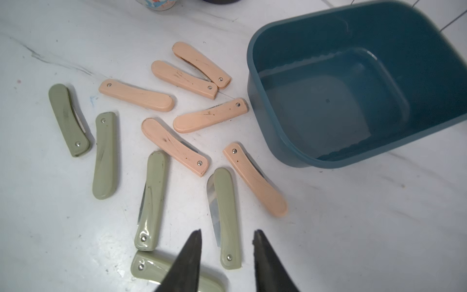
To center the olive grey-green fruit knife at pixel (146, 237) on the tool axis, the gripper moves 0.085 metres left and 0.068 metres down.
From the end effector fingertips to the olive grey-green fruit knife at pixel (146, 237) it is 0.119 metres.
